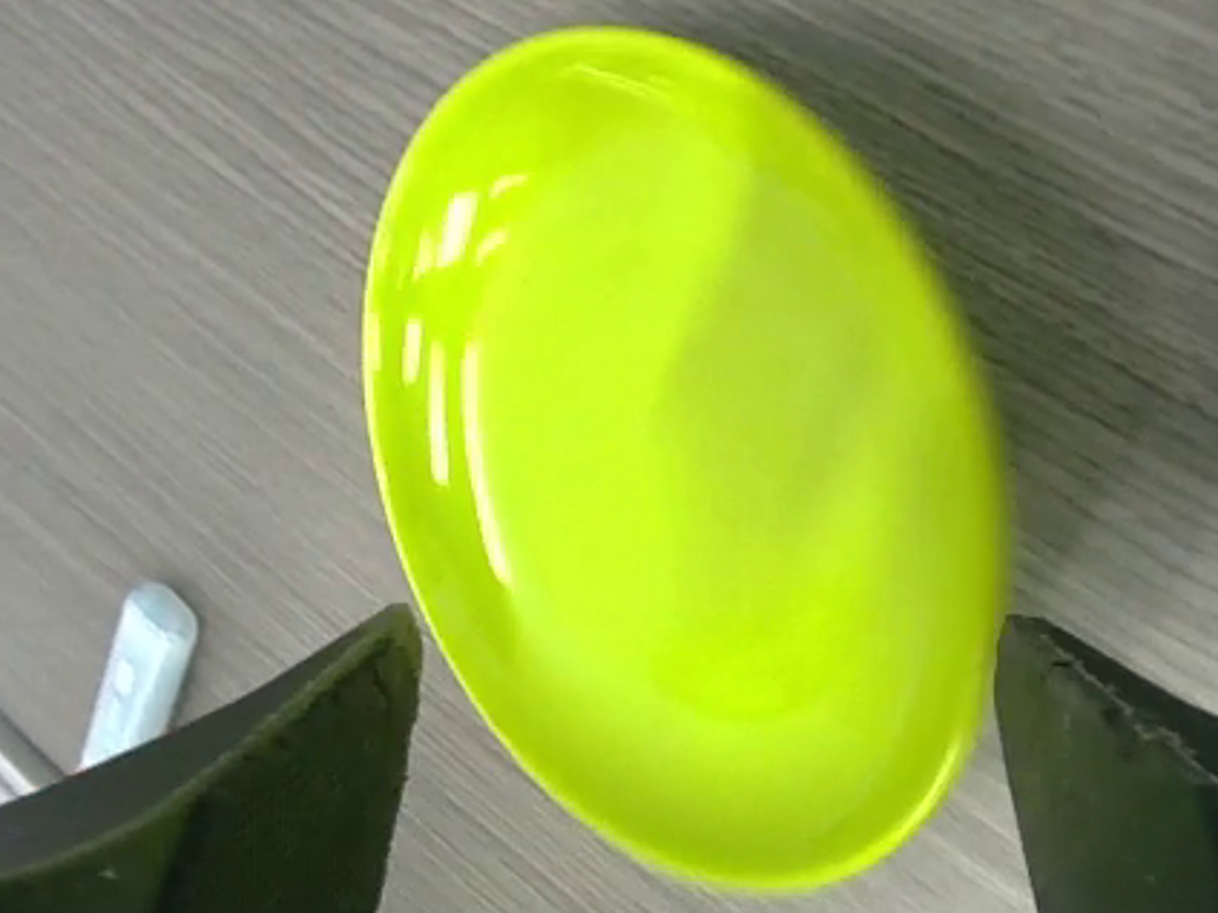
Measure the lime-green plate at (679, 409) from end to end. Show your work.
Physical size ≈ 14.8 cm
Edges: (488, 62), (884, 853)
Size in pixels = √((884 - 488)² + (853 - 62)²) = 885 px
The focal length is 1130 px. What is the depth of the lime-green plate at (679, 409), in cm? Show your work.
Depth = focal length × physical size / size in pixels = 1130 × 14.8 / 885 = 18.9 cm
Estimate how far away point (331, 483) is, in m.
0.276
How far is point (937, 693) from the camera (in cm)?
17.7
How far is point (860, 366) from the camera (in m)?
0.176
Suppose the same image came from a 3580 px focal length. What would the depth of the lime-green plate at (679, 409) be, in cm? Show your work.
Depth = focal length × physical size / size in pixels = 3580 × 14.8 / 885 = 59.9 cm
